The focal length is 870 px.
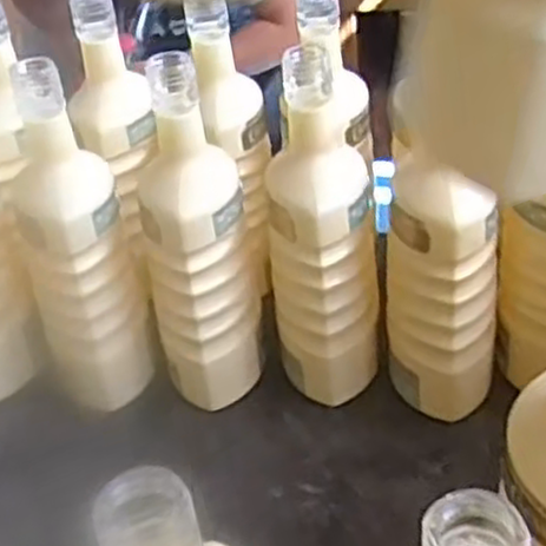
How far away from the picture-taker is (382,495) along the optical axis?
58.3cm

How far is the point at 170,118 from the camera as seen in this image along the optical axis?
556 mm

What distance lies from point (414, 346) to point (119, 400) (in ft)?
0.712

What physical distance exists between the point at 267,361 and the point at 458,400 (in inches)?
5.87

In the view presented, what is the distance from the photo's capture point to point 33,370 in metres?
0.693

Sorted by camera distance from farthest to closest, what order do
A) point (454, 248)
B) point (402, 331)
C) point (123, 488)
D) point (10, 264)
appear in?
1. point (10, 264)
2. point (402, 331)
3. point (454, 248)
4. point (123, 488)

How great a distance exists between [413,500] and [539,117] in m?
0.387

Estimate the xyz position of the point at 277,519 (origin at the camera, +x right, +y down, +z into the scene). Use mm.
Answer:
(3, 159, 575)

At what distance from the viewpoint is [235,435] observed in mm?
623

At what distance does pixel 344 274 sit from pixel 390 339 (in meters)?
0.069

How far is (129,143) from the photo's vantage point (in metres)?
0.681

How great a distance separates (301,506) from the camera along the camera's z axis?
22.88 inches

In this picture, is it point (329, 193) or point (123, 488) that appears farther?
point (329, 193)

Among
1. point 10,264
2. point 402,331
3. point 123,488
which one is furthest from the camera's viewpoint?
point 10,264

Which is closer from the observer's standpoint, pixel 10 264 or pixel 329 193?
pixel 329 193

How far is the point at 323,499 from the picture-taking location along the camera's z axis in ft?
1.917

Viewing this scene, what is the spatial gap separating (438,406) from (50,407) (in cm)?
29.0

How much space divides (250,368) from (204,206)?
146mm

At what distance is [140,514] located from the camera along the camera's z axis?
0.902ft

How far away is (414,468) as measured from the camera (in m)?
0.593

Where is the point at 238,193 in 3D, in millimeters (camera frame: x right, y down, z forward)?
(-23, -53, 589)

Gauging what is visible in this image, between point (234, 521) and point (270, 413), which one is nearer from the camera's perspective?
point (234, 521)

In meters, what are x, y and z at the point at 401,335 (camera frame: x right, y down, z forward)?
(0.089, 0.043, 0.607)
